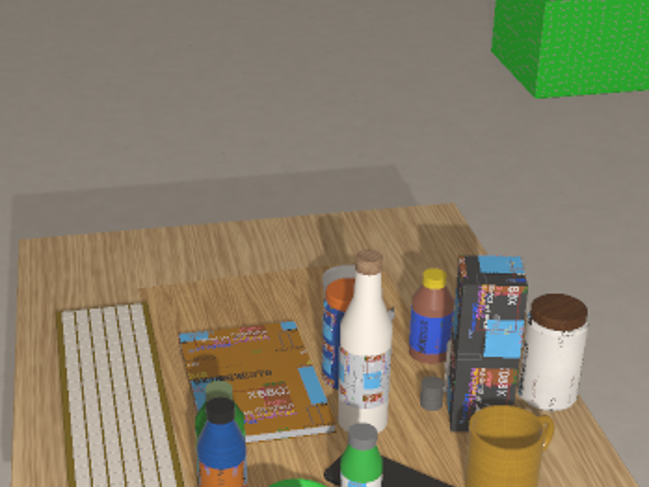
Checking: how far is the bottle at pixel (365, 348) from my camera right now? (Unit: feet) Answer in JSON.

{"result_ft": 4.6}

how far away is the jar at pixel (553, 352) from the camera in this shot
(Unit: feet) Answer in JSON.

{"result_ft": 4.8}

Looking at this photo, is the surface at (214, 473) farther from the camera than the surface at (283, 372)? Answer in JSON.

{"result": false}

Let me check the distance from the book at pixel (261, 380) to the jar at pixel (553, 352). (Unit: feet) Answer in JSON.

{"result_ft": 1.2}

